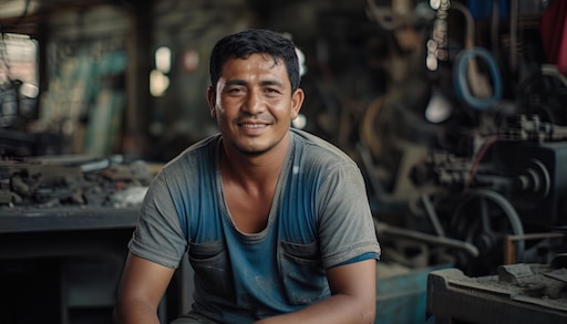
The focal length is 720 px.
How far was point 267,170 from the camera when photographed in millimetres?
2356

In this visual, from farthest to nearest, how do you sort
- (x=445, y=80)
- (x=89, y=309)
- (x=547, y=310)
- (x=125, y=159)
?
(x=445, y=80) > (x=125, y=159) > (x=89, y=309) > (x=547, y=310)

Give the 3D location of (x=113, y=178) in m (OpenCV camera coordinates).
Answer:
(-0.89, 0.09, 3.74)

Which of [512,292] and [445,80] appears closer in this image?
[512,292]

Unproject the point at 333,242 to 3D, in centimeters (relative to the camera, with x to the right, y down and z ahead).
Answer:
(16, 25, 222)

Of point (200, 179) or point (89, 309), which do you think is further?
point (89, 309)

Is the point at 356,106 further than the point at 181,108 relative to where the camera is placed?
No

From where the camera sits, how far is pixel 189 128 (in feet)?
38.5

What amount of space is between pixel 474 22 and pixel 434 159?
155 cm

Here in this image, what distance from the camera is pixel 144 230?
232 centimetres

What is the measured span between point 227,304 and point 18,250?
1.23 meters

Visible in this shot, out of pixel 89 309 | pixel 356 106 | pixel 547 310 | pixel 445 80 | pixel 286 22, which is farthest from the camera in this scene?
pixel 286 22

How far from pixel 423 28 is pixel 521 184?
14.3 feet

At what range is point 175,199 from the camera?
235 centimetres

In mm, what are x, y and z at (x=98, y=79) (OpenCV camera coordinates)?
(-3297, -1476, 12664)

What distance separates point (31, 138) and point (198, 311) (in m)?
2.37

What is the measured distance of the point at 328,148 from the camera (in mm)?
2439

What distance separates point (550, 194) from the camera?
374cm

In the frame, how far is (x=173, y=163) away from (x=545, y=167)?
2.19 m

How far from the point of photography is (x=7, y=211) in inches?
121

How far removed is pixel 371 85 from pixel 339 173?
23.7 feet

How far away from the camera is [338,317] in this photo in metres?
2.13

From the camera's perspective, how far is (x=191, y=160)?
7.99 feet
